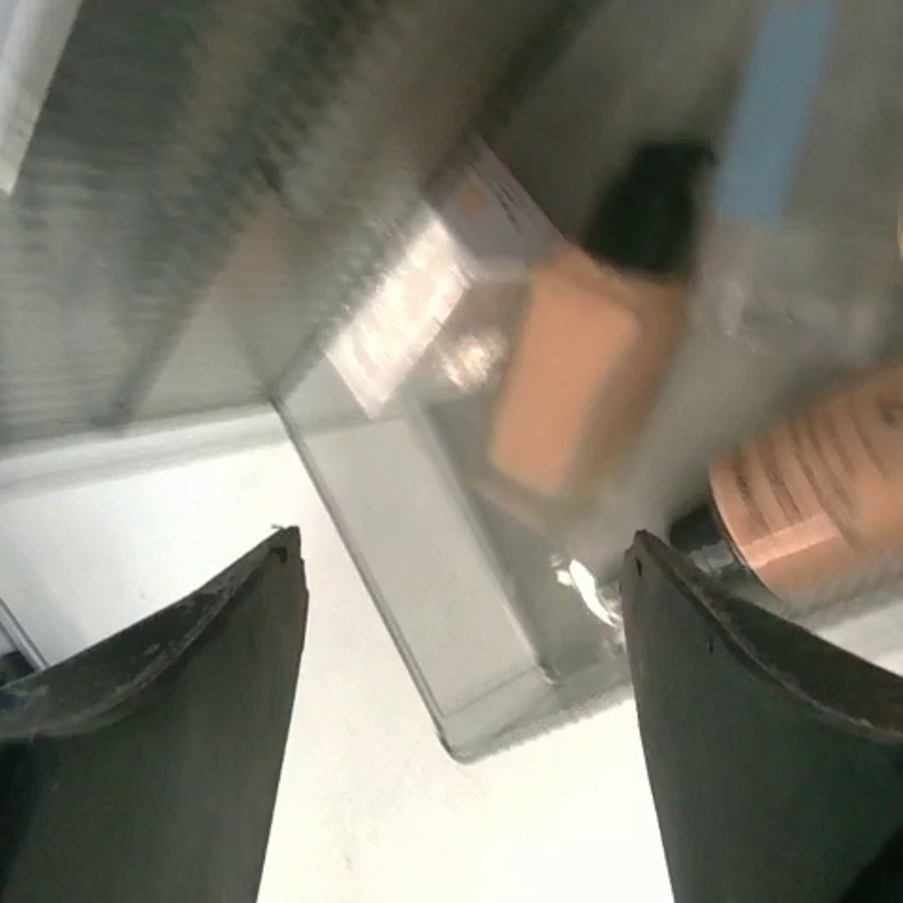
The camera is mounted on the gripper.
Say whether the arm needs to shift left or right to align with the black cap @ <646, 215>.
Right, judging by the image.

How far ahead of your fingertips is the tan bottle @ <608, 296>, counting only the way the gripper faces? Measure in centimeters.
Approx. 6.3 cm.

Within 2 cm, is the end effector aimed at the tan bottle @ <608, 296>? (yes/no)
No.

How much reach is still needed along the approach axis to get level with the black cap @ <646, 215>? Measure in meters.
About 0.082 m.

